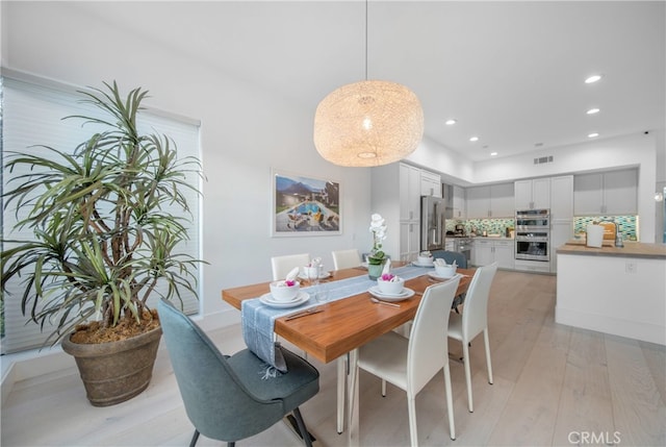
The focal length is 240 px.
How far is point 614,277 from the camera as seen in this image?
2680mm

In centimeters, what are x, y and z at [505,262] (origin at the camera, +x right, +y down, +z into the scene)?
(433, 97, 612)

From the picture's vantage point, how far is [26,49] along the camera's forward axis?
1807mm

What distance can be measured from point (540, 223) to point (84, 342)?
757 centimetres

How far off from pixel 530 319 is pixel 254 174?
3.86m

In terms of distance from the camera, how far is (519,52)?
7.84 feet

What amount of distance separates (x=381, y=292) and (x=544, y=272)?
6051 mm

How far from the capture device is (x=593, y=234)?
3.04 metres

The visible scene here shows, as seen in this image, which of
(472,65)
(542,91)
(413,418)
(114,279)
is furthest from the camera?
(542,91)

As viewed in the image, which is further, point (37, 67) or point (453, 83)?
point (453, 83)

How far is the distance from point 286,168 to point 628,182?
677 centimetres

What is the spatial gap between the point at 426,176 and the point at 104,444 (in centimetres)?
516

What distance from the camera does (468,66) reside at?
8.57 ft

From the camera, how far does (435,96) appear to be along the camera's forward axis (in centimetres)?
321

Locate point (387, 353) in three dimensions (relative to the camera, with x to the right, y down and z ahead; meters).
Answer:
(0.32, 0.76, 1.43)

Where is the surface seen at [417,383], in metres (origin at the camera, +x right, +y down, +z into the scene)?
(0.42, 0.80, 1.21)

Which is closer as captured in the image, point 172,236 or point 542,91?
point 172,236

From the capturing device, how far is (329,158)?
7.50 feet

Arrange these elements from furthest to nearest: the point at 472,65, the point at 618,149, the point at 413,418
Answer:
the point at 618,149, the point at 472,65, the point at 413,418

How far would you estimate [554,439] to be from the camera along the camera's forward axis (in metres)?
1.35

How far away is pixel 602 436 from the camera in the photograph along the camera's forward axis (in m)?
1.38

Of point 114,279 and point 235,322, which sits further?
point 235,322

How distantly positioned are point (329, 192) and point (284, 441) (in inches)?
117
